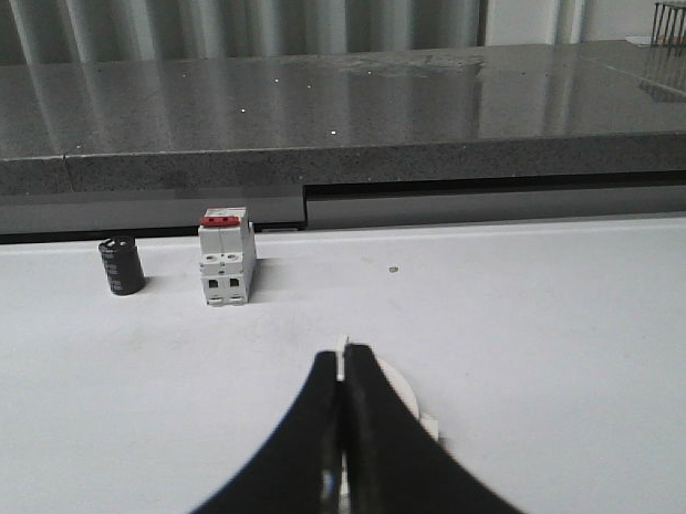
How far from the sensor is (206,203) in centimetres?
57.2

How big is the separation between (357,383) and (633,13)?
3.955ft

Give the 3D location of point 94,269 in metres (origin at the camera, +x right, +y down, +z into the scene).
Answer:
(-0.241, 0.012, 0.530)

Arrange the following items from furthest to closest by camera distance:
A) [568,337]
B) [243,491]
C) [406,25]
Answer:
[406,25]
[568,337]
[243,491]

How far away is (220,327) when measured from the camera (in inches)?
17.29

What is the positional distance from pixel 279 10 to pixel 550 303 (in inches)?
31.73

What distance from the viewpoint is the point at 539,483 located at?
304 mm

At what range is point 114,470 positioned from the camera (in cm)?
32.1

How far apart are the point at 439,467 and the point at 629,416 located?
1.073ft

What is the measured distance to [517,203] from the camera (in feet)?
1.93

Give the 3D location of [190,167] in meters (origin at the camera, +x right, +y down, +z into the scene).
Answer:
(-0.150, -0.089, 0.536)

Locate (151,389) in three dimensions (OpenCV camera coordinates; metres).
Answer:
(-0.132, 0.091, 0.379)

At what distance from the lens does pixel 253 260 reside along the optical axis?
0.52 meters

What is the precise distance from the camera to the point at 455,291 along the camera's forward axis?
1.560 feet

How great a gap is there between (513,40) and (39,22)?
905 mm

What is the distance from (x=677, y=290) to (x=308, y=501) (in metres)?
0.49

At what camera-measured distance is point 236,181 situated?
0.55 metres

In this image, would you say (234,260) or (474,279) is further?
(474,279)

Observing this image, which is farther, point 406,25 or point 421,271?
point 406,25

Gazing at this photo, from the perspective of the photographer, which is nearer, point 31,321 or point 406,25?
point 31,321

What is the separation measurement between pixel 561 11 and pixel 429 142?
0.70 metres

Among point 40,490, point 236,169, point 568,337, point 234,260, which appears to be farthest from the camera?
point 236,169

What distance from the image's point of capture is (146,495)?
1.001ft
